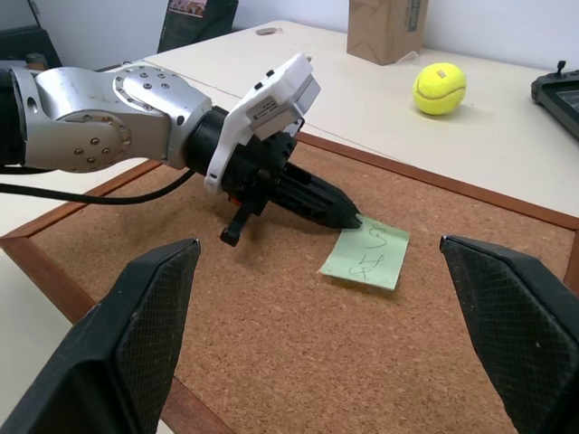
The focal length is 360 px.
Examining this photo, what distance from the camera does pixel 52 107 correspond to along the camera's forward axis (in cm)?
21.1

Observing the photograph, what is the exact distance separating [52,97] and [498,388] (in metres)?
0.258

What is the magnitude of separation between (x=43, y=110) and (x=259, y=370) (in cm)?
19.9

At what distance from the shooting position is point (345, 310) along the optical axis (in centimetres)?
22.6

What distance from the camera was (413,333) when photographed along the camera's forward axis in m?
0.212

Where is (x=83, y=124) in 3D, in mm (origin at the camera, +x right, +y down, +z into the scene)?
(-125, -57, 218)

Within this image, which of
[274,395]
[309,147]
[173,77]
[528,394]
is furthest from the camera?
[309,147]

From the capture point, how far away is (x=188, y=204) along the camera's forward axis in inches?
12.55

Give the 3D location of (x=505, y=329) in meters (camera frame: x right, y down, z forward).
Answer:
(0.046, 0.024, 0.074)

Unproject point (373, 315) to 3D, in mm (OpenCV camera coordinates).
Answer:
(55, 62, 222)

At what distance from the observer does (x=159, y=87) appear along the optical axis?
9.92 inches

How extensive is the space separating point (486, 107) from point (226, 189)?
1.331ft

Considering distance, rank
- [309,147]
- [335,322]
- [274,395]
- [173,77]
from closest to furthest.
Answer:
[274,395] < [335,322] < [173,77] < [309,147]

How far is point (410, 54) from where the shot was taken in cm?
63.8

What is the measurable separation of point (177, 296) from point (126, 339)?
0.079 ft

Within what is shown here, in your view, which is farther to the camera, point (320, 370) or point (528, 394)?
point (320, 370)

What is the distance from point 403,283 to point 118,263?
0.682 ft

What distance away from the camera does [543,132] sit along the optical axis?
0.419m

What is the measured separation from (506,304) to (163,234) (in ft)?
0.855

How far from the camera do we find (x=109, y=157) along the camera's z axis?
244 mm

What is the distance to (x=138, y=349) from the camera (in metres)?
0.062

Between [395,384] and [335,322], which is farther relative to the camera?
[335,322]

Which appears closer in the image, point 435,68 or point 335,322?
point 335,322
